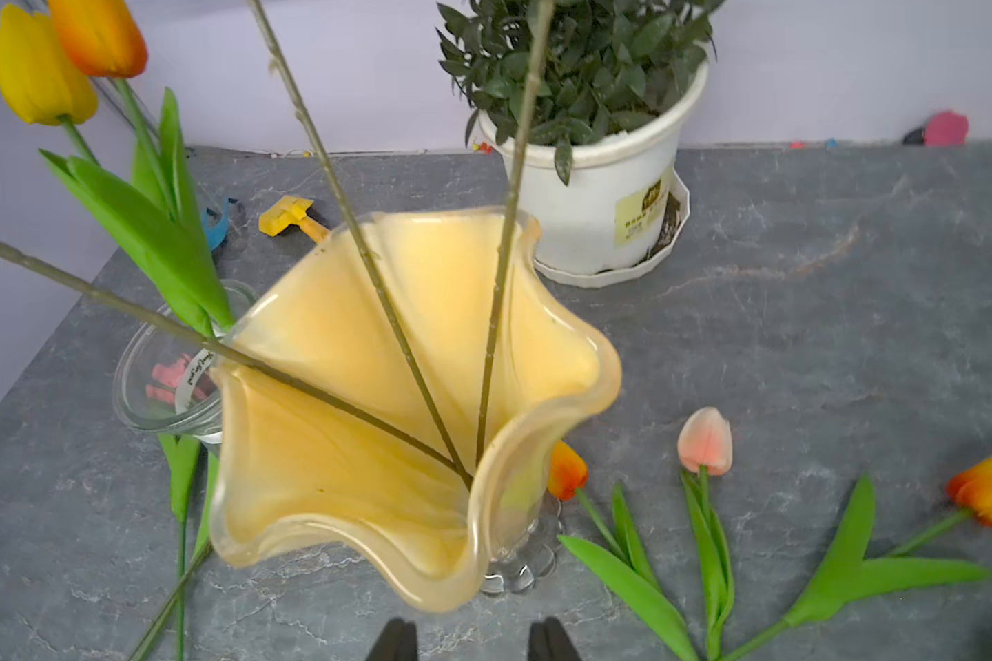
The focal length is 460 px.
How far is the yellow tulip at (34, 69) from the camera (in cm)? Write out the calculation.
Real size ≈ 3.3 cm
Endpoints: (1, 91), (64, 51)
Size in the image = √((64 - 1)² + (91 - 51)²) = 75 px
Depth = focal length × real size / size in the image = 460 × 3.3 / 75 = 20.2 cm
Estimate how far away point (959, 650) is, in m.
0.26
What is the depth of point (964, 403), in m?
0.32
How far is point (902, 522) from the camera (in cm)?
29.5
